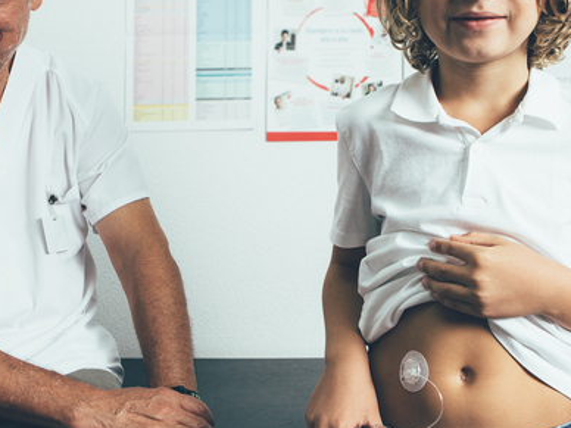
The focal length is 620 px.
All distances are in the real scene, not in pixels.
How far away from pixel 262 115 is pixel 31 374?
90 cm

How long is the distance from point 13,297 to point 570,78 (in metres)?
1.40

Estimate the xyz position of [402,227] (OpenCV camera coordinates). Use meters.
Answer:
(0.15, 0.02, 0.79)

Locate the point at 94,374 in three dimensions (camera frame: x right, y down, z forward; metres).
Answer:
(-0.32, 0.27, 1.06)

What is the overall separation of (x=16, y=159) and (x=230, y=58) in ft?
2.27

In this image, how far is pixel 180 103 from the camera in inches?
63.2

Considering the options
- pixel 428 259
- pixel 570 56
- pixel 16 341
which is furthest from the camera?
pixel 570 56

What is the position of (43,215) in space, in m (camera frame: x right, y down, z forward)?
(-0.42, 0.00, 1.07)

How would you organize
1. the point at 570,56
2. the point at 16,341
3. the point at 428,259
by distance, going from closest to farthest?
the point at 428,259, the point at 16,341, the point at 570,56

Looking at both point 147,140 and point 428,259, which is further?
point 147,140

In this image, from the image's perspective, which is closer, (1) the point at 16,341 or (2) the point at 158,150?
(1) the point at 16,341

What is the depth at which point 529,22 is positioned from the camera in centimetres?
73

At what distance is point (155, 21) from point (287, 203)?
591 mm

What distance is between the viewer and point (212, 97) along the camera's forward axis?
5.25ft

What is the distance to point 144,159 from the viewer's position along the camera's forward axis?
1627mm

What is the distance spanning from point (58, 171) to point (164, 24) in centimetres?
63

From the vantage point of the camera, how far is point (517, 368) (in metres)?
0.73

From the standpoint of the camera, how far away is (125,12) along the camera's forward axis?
1587mm

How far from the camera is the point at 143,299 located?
3.73 feet

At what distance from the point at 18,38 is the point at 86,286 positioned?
47cm

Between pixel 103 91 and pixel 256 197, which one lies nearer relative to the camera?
pixel 103 91

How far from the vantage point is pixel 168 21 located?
159 cm

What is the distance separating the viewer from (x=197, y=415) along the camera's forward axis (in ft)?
3.32
